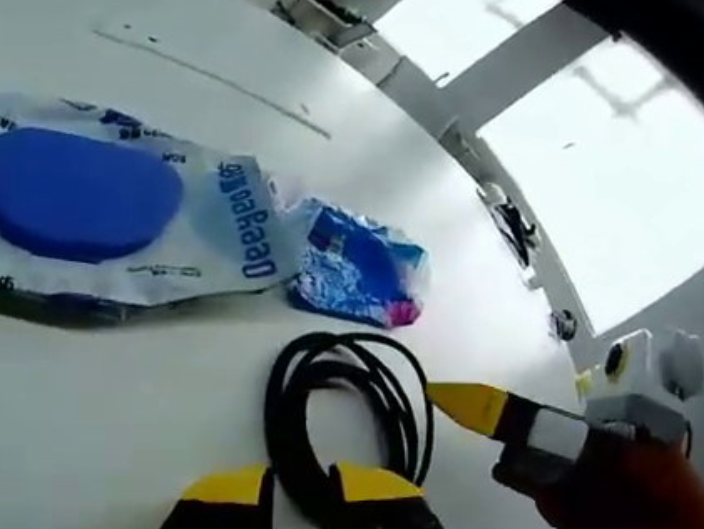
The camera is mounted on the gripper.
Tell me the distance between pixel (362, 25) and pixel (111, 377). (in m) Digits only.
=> 3.170
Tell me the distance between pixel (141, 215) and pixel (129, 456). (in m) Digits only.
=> 0.103
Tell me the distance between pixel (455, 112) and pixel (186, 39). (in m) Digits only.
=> 1.623
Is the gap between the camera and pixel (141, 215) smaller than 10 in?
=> yes
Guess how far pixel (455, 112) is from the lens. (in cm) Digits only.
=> 165.9
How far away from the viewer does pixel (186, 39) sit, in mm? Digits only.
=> 303
